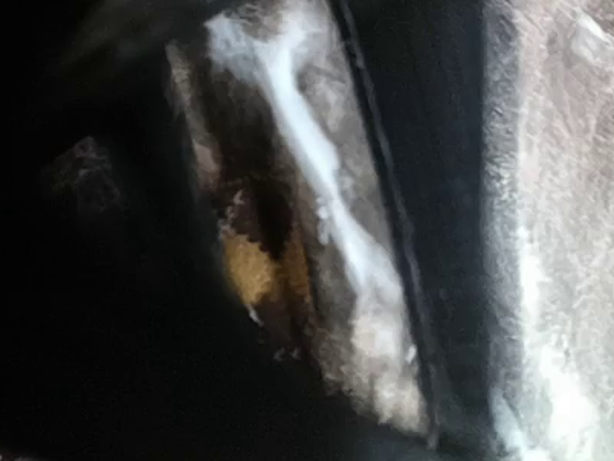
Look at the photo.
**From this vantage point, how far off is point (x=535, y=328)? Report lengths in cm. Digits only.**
10.4

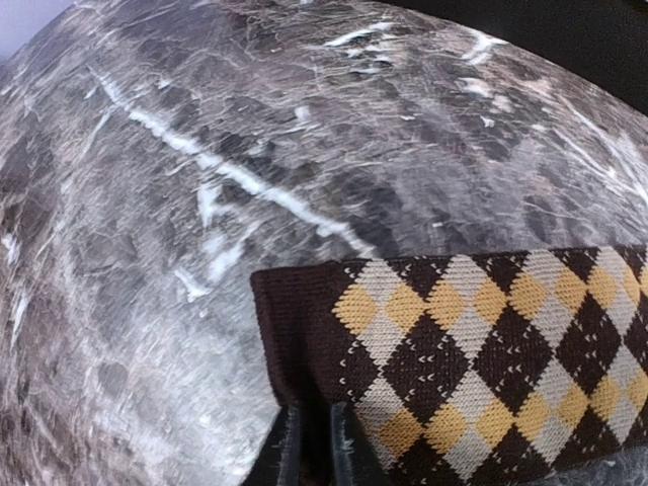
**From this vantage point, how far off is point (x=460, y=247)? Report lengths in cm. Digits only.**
11.2

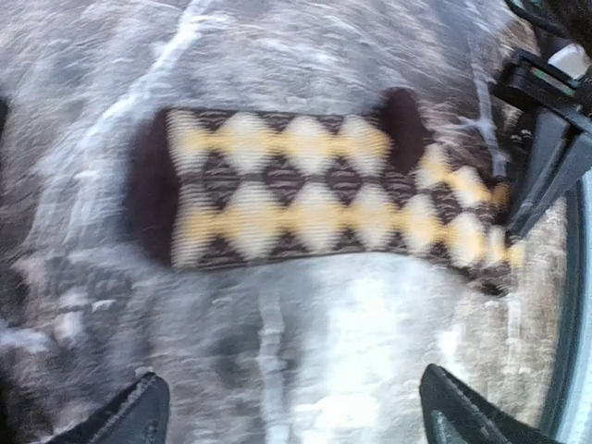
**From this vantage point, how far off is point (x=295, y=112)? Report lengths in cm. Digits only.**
16.3

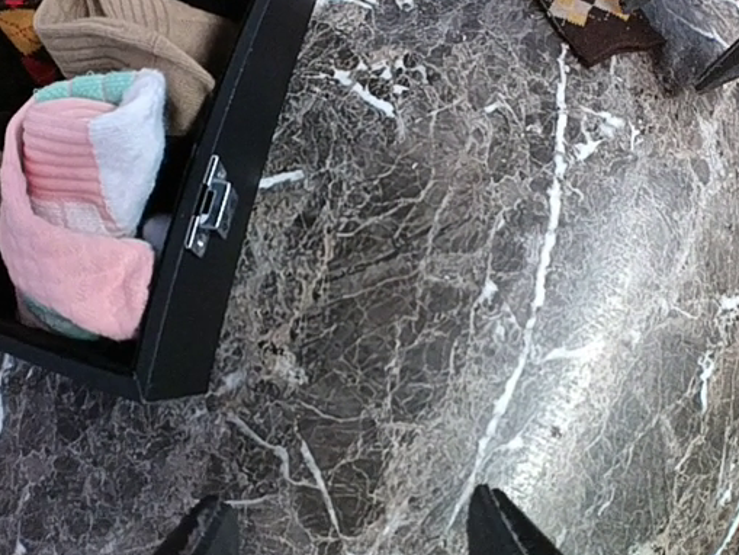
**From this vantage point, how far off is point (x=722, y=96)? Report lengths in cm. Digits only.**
26.0

